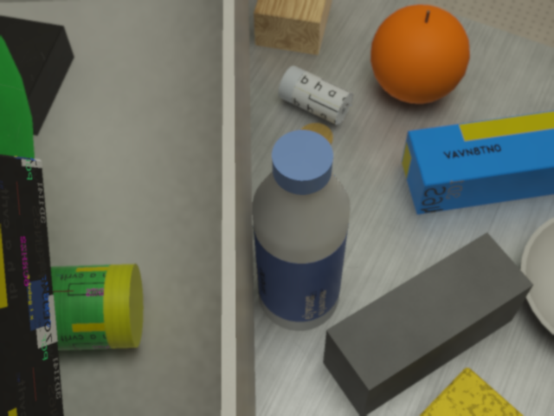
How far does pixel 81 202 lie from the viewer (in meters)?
0.564

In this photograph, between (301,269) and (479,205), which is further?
(479,205)

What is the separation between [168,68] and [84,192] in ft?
0.409

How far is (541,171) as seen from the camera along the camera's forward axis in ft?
1.753

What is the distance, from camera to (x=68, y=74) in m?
0.624

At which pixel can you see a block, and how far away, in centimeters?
(424, 323), 46.0 centimeters

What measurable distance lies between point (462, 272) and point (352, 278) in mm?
84

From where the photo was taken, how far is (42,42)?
59.3cm

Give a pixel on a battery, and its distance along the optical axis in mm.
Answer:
(315, 94), 585 mm

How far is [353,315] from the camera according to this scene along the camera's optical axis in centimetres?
46.3

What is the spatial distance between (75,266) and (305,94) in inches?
8.27

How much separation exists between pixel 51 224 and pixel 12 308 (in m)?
0.346

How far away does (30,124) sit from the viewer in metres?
0.407

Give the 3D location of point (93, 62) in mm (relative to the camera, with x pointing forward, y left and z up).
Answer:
(630, 144, 114)

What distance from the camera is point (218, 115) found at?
1.975 feet

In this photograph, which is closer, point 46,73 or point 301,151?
point 301,151

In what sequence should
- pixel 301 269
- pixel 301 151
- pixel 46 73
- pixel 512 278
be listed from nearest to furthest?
pixel 301 151 → pixel 301 269 → pixel 512 278 → pixel 46 73

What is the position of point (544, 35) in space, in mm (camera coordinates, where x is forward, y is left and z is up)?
(1481, -494, 318)

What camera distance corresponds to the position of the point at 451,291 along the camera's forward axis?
470mm
